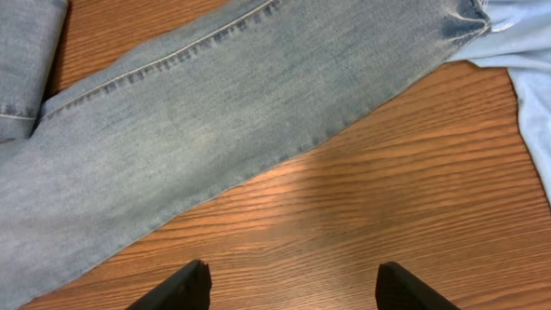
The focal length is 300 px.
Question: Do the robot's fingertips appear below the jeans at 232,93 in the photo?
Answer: Yes.

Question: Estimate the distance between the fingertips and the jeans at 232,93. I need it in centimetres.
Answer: approx 23 centimetres

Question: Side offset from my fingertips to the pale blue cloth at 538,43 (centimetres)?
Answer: Approximately 20 centimetres to the right.

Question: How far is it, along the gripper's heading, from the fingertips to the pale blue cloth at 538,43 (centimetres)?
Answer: 20 centimetres from the fingertips.

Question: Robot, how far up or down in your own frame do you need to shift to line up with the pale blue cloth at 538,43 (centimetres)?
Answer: Roughly 6 centimetres up.

